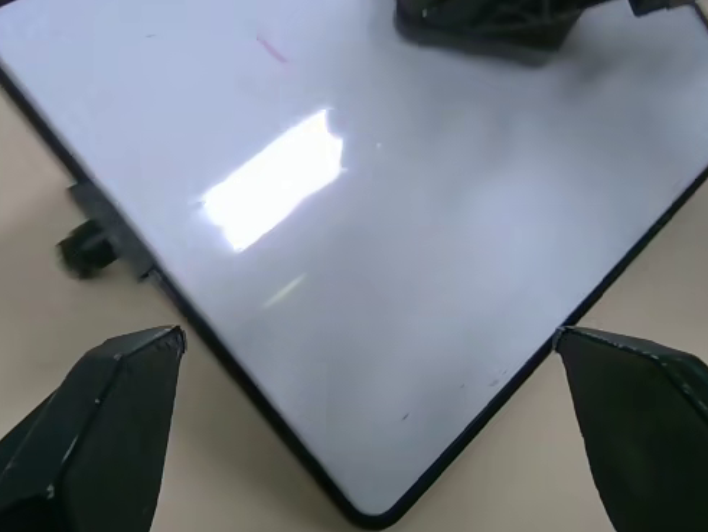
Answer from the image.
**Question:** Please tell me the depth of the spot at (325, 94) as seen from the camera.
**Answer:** 19.0 centimeters.

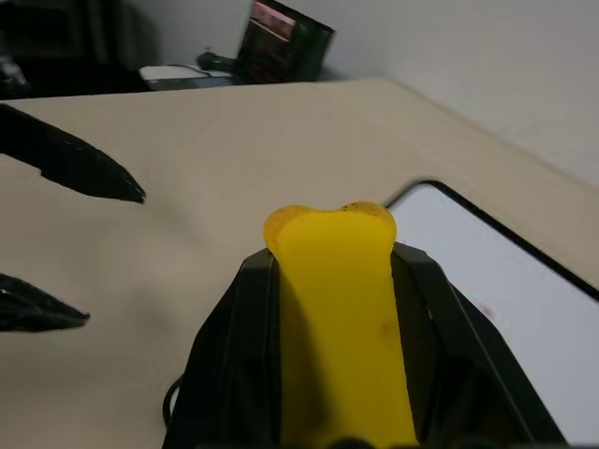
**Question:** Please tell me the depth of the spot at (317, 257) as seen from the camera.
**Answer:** 8.7 centimeters.

